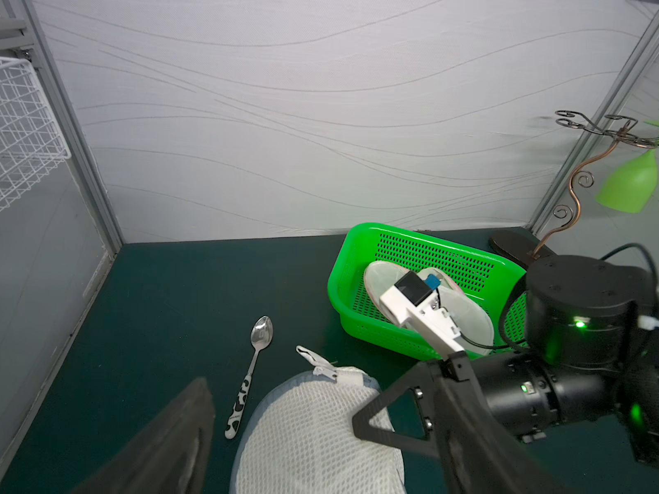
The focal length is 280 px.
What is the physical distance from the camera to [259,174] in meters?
0.59

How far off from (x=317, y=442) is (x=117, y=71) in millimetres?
560

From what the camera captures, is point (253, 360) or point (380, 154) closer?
point (253, 360)

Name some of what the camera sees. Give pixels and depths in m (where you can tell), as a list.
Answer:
- spoon [260,338]: 0.476 m
- mesh [309,431]

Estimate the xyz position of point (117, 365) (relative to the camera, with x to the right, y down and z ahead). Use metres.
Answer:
(-0.330, 0.172, 0.428)

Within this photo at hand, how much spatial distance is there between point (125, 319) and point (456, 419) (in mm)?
571

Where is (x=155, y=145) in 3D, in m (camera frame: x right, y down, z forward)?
(-0.326, -0.179, 0.506)

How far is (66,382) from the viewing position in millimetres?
403

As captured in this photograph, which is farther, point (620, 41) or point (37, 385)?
point (620, 41)

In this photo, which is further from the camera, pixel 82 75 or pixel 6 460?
pixel 82 75

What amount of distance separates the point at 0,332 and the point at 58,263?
0.446 ft

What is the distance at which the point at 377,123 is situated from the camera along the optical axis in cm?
59.5

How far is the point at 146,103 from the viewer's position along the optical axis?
0.46 meters

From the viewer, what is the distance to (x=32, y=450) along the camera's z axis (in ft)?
1.13

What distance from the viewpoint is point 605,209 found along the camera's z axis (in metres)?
0.72

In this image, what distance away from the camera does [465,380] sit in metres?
0.21

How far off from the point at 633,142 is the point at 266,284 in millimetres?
765

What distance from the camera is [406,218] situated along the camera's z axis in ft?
2.56
